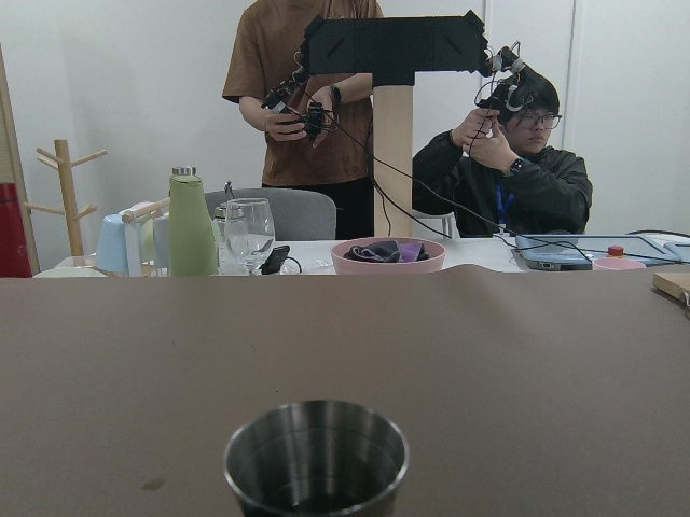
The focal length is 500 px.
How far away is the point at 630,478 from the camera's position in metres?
0.285

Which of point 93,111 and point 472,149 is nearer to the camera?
point 472,149

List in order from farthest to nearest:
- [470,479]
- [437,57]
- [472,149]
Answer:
[472,149] > [437,57] > [470,479]

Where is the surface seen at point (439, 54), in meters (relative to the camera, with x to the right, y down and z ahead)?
(0.220, -0.487, 1.179)

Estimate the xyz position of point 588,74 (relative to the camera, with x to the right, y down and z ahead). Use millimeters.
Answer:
(1166, -898, 2405)

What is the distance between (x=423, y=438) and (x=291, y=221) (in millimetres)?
1135

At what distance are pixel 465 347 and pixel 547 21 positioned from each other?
239.1cm

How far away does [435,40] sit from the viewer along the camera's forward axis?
1.169 metres

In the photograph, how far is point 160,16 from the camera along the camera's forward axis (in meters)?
2.335

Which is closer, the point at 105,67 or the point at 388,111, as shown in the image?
the point at 388,111

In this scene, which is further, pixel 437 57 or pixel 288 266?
pixel 437 57

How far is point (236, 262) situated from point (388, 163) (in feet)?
1.949

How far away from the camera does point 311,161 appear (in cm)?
159.6

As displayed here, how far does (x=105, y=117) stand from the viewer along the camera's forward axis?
2465 millimetres

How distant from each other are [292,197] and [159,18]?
4.978 ft

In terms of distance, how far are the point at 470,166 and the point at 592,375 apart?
45.93 inches

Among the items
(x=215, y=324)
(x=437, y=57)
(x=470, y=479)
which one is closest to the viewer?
(x=470, y=479)

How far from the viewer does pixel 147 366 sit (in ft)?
1.425

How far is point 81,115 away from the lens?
2.461 metres

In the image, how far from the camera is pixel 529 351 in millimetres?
446

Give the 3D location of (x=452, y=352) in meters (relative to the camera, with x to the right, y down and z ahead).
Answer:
(0.096, 0.082, 0.450)

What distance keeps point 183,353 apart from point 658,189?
275.7 centimetres

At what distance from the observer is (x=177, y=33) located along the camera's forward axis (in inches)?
92.77
